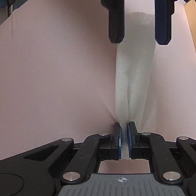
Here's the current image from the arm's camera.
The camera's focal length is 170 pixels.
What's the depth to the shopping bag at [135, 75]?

185 millimetres

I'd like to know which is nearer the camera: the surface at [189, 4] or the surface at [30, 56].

the surface at [30, 56]

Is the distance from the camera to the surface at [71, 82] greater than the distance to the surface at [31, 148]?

yes

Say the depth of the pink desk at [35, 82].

152 millimetres

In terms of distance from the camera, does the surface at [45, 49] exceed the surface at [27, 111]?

yes

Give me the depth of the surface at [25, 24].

164 millimetres

